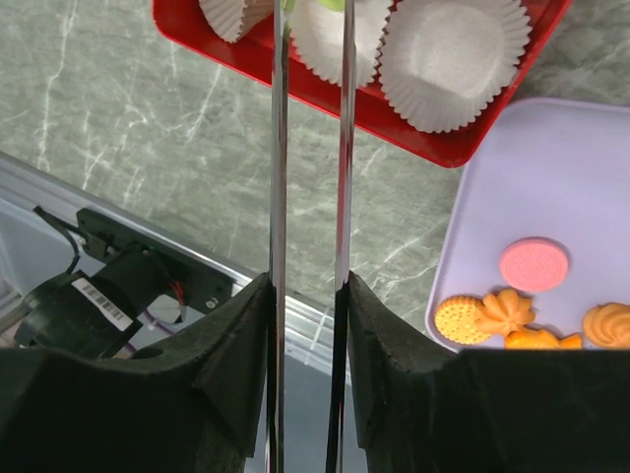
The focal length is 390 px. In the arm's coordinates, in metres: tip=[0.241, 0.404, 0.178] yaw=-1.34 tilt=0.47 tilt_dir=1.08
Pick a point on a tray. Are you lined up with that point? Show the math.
Tray: at (180, 20)
Where the gripper would land: (398, 146)
Gap right in the image ≈ -0.129 m
Gap up in the image ≈ 0.081 m
Image right, in the arm's axes = (cos(yaw), sin(yaw)) = (cos(-1.34), sin(-1.34)) = (0.229, -0.973)
Image up, in the arm's axes = (-sin(yaw), cos(yaw)) = (0.973, 0.229)
Move = gap right × image right + gap up × image up = -0.129 × (0.229, -0.973) + 0.081 × (0.973, 0.229) = (0.049, 0.144) m
Goal = tip + move = (0.241, 0.404) + (0.049, 0.144) = (0.290, 0.548) m
Length of the move = √(0.049² + 0.144²) = 0.152 m
Lined up (within 0.02 m)? 0.152 ≥ 0.02, so no
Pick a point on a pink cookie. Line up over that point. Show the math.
Pink cookie: at (535, 265)
Where the gripper would land: (398, 146)
Gap right in the image ≈ 0.109 m
Gap up in the image ≈ -0.075 m
Image right, in the arm's axes = (cos(yaw), sin(yaw)) = (cos(-1.34), sin(-1.34)) = (0.229, -0.973)
Image up, in the arm's axes = (-sin(yaw), cos(yaw)) = (0.973, 0.229)
Move = gap right × image right + gap up × image up = 0.109 × (0.229, -0.973) + (-0.075) × (0.973, 0.229) = (-0.048, -0.123) m
Goal = tip + move = (0.241, 0.404) + (-0.048, -0.123) = (0.193, 0.281) m
Length of the move = √((-0.048)² + (-0.123)²) = 0.132 m
Already lined up (within 0.02 m)? 0.132 ≥ 0.02, so no
